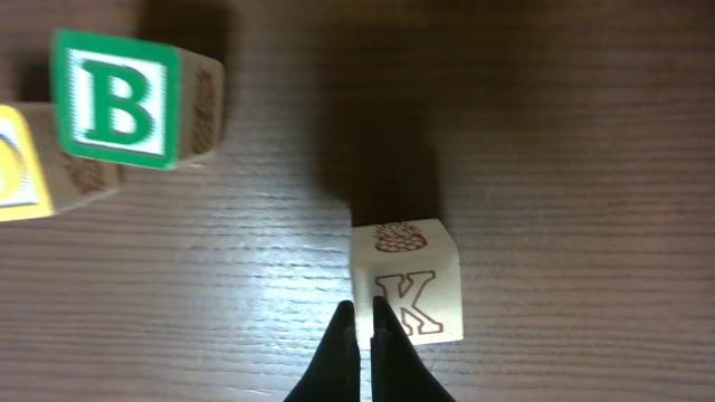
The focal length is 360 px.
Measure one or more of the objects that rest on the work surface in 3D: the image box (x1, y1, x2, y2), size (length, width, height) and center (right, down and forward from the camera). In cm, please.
- wooden letter block: [53, 30, 225, 170], [3.2, 3.0, 3.1], [-5.8, -2.8, 10.2] cm

